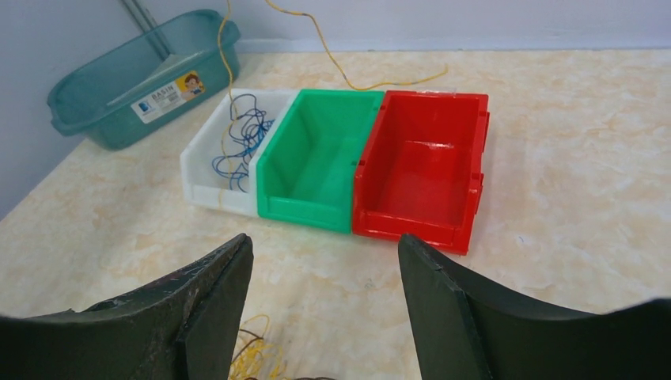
Between the point at column 248, row 253 and the point at column 164, row 224, the one closer to the camera is the point at column 248, row 253.
Between the point at column 451, row 178 and the point at column 23, row 111, the one closer to the camera is the point at column 451, row 178.
The camera sees the point at column 484, row 106 at a depth of 0.376 m.
From where the picture was taken, the point at column 514, row 200 is about 0.385 m away.
